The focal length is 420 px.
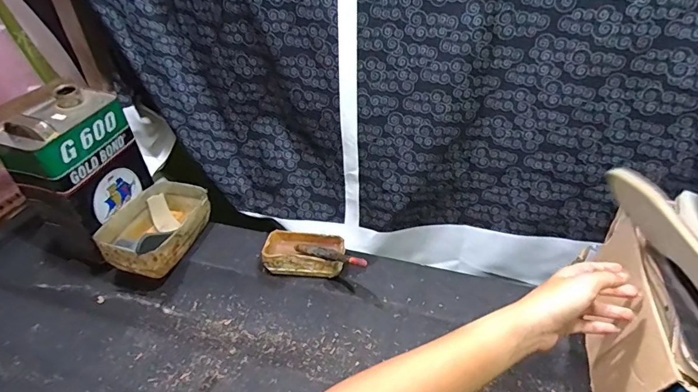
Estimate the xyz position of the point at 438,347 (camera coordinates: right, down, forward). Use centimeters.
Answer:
(7.5, 12.6, 35.0)

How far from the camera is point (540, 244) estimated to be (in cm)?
80.0

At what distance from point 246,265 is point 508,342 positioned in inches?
18.27

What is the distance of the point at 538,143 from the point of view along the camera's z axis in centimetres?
70.6

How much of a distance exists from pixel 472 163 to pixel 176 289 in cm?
55.4

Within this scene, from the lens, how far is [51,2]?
0.782m

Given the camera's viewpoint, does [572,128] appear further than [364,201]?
No

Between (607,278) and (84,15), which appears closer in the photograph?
(607,278)

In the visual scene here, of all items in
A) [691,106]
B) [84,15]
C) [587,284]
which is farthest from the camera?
[84,15]

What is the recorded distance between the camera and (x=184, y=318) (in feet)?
2.161

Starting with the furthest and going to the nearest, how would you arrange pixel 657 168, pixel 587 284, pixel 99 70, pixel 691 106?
1. pixel 99 70
2. pixel 657 168
3. pixel 691 106
4. pixel 587 284

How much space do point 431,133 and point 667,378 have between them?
0.456 meters

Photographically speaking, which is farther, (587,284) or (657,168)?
(657,168)

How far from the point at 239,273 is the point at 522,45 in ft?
1.857

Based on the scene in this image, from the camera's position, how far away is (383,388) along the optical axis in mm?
329

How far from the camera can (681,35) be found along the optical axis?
571 mm

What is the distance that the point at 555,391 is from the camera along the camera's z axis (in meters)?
0.552

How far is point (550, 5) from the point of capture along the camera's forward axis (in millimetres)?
603

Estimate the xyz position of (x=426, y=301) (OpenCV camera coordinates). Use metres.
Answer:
(0.117, 0.159, 0.637)

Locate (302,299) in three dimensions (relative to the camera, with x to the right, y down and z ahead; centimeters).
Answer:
(-7.3, 16.3, 65.9)

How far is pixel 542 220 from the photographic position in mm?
771

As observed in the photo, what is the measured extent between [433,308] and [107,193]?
55.0 centimetres

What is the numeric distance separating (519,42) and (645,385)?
47.4cm
